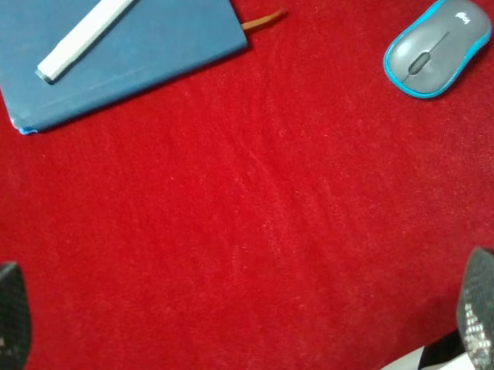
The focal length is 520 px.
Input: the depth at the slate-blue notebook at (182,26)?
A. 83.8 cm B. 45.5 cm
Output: B. 45.5 cm
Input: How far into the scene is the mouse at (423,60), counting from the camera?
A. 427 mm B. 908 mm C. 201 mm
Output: A. 427 mm
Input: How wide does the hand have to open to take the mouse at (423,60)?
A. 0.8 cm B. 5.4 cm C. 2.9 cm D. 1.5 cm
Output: B. 5.4 cm
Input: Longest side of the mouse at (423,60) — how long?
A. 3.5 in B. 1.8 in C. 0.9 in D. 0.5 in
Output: A. 3.5 in
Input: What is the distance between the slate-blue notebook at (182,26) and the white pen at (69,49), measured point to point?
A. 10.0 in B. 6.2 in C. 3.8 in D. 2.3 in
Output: C. 3.8 in
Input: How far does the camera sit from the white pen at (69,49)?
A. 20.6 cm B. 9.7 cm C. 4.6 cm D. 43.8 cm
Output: D. 43.8 cm
